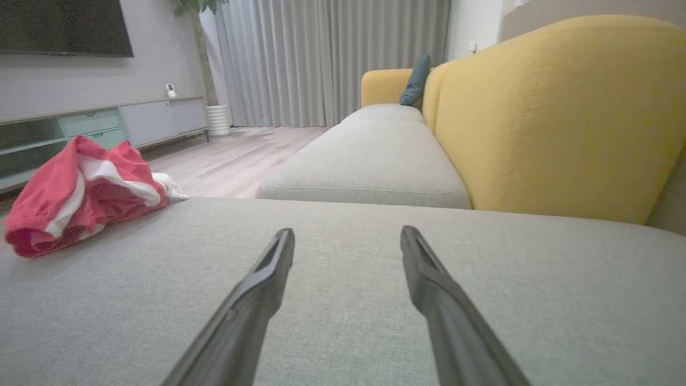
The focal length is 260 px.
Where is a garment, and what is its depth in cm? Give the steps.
Location: (94, 188)
Endpoints: (67, 144), (101, 230)
Size in the image = sqrt((101 - 67)^2 + (230 - 144)^2) = 92 px
True size: about 13.2 cm
Distance from the camera = focal length * true size / size in the image = 260 * 13.2 / 92 = 37.3 cm
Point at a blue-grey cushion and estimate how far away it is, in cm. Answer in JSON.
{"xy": [410, 97], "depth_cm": 224.7}
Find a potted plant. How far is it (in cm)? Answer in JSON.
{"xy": [215, 129], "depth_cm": 332.8}
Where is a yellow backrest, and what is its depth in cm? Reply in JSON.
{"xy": [560, 124], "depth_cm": 45.1}
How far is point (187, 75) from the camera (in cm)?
309.8
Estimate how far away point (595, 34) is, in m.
0.40
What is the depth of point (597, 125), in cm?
43.5
